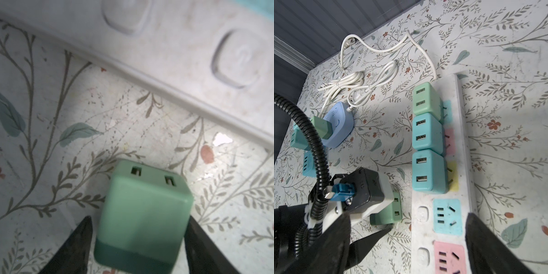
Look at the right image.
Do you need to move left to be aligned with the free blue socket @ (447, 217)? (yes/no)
No.
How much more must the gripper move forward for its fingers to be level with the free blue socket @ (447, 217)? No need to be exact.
6 centimeters.
